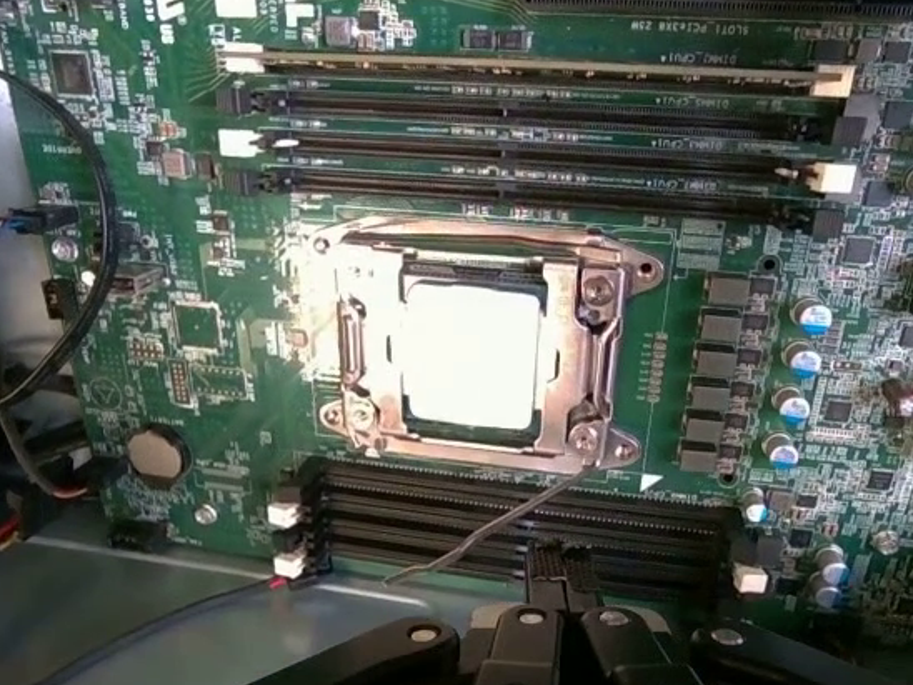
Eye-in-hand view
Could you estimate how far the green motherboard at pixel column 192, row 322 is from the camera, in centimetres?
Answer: Approx. 21.2 centimetres
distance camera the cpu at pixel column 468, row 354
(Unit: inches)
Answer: Approx. 7.5 inches
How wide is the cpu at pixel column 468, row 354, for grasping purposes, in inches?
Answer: Approx. 1.7 inches
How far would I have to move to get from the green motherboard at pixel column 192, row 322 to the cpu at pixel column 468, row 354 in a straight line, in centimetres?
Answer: Approx. 9.4 centimetres
